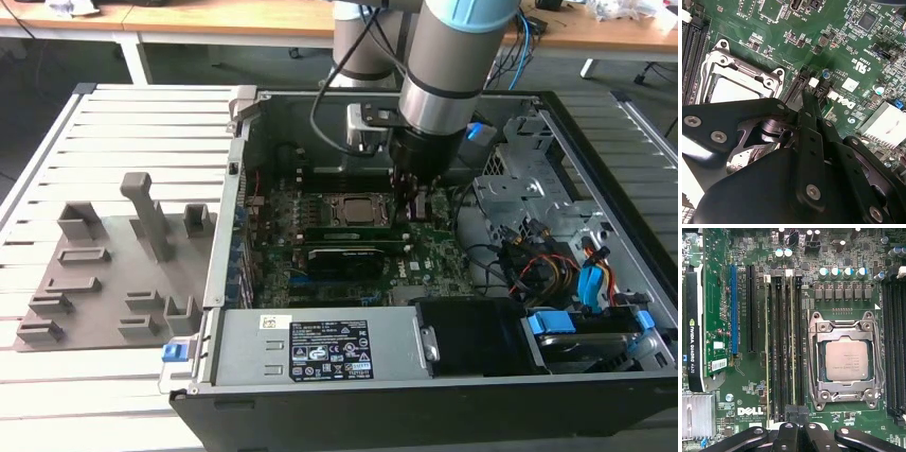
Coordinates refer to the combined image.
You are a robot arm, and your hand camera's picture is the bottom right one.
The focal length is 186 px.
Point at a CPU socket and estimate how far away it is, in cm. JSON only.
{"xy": [847, 360], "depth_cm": 18.8}
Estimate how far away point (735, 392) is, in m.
0.192
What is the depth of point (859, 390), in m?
0.188
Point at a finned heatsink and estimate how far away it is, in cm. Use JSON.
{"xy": [690, 414], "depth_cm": 18.1}
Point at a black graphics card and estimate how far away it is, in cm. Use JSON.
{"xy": [694, 330], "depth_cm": 12.4}
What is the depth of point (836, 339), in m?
0.189
